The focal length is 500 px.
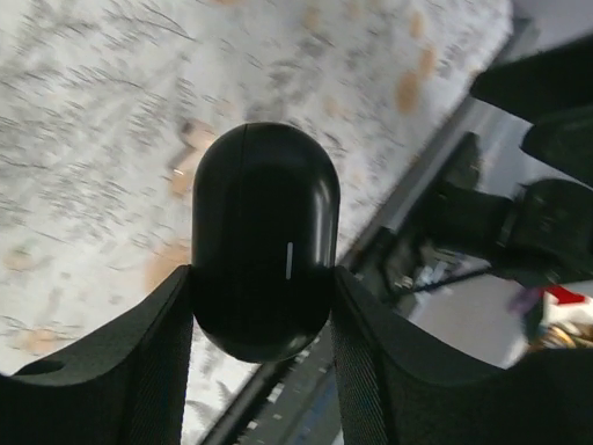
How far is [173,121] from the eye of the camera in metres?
0.253

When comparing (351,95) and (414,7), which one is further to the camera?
(414,7)

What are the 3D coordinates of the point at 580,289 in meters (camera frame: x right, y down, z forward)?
(0.236, 0.055, 0.424)

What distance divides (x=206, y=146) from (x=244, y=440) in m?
0.217

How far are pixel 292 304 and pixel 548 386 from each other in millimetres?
92

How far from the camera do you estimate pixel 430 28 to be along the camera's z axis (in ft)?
1.426

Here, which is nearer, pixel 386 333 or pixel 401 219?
pixel 386 333

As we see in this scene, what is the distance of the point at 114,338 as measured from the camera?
8.7cm

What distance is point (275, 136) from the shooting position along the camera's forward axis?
0.124 m

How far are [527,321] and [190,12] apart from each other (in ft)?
2.786

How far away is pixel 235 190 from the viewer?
0.122 m

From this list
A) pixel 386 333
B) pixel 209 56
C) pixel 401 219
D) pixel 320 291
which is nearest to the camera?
pixel 386 333

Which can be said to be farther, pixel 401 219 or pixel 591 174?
pixel 401 219

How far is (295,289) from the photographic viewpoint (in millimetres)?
130

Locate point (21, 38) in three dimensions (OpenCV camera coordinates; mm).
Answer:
(-110, -73, 190)

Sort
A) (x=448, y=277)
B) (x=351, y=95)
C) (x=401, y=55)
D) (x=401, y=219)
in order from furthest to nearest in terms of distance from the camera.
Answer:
(x=448, y=277)
(x=401, y=219)
(x=401, y=55)
(x=351, y=95)

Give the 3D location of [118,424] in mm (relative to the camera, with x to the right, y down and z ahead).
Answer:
(-25, 29, 70)

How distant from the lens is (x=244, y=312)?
0.423ft

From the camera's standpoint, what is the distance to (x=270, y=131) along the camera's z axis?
12.5 centimetres

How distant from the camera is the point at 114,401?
0.068m

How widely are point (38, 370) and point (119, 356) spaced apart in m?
0.013

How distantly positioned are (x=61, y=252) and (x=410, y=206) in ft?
1.070

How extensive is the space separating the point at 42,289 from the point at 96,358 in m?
0.166
